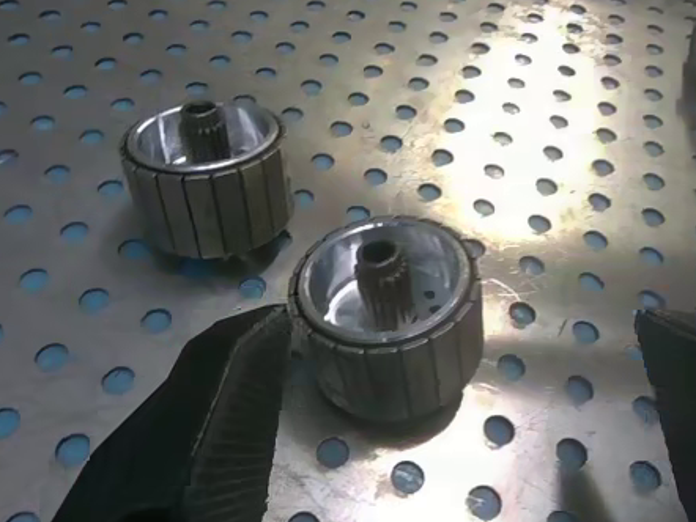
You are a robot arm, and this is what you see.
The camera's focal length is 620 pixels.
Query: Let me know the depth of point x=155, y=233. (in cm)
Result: Roughly 14.0 centimetres
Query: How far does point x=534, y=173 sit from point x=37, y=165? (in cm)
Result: Roughly 13.3 centimetres
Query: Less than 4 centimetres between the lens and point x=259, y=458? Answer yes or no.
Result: No
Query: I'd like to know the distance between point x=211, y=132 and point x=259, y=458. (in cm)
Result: Roughly 7.5 centimetres
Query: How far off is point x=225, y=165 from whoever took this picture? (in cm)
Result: Roughly 12.9 centimetres
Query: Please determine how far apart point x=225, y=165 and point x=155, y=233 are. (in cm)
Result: Roughly 2.5 centimetres
